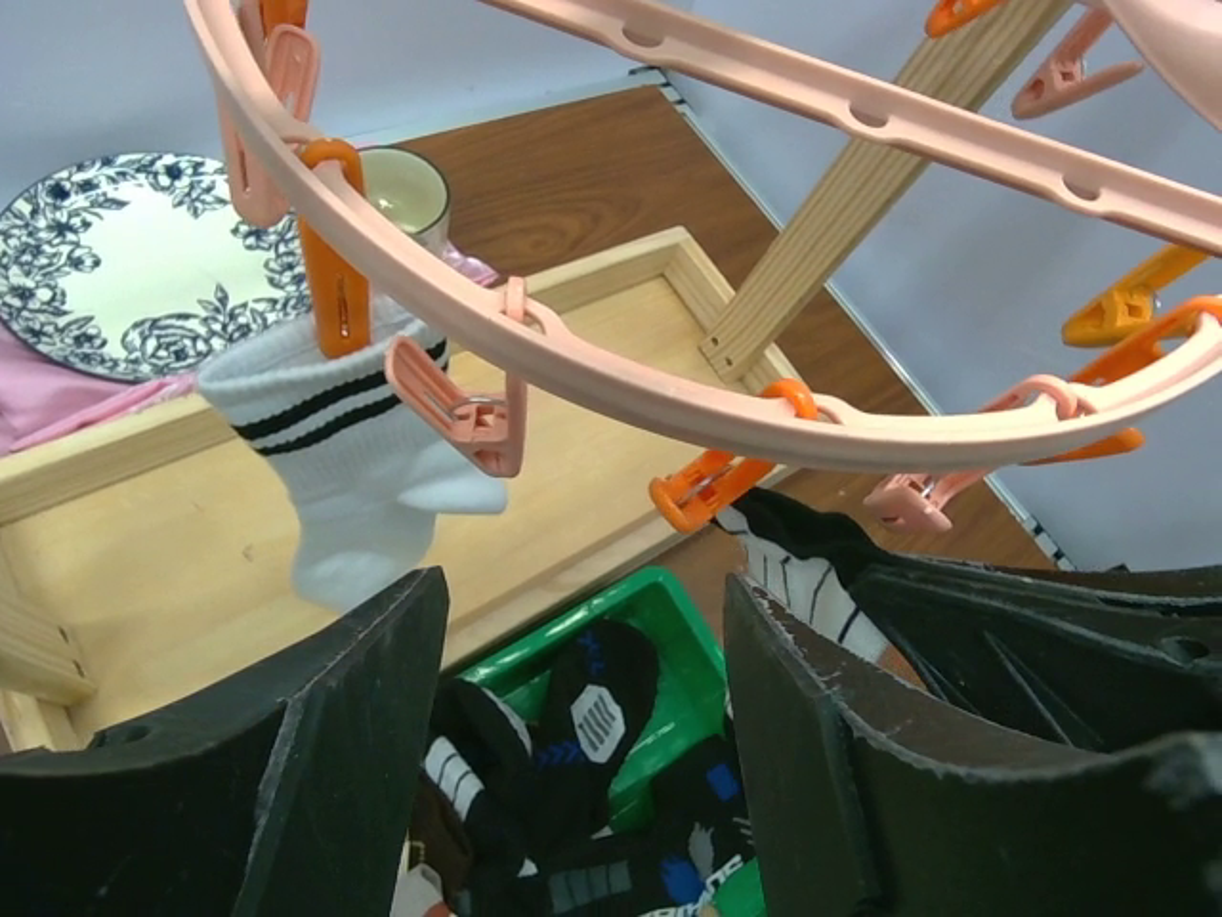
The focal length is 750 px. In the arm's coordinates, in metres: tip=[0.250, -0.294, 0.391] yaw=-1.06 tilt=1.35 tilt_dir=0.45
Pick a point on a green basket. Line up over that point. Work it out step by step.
Green basket: pixel (646, 600)
Spot straight below the gripper: (460, 763)
Offset right in the picture ≈ 0.120 m
Offset up in the picture ≈ 0.116 m
Picture right, in the arm's axes = (cos(yaw), sin(yaw)) = (cos(-1.06), sin(-1.06)) = (0.489, -0.872)
Picture up, in the arm's axes = (-sin(yaw), cos(yaw)) = (0.872, 0.489)
Move = offset right × picture right + offset up × picture up = 0.120 × (0.489, -0.872) + 0.116 × (0.872, 0.489) = (0.160, -0.048) m
Target = tip + move = (0.250, -0.294) + (0.160, -0.048) = (0.410, -0.342) m
Distance to move = √(0.160² + (-0.048)²) = 0.167 m
Lined up to begin with (within 0.02 m)? 0.167 ≥ 0.02, so no
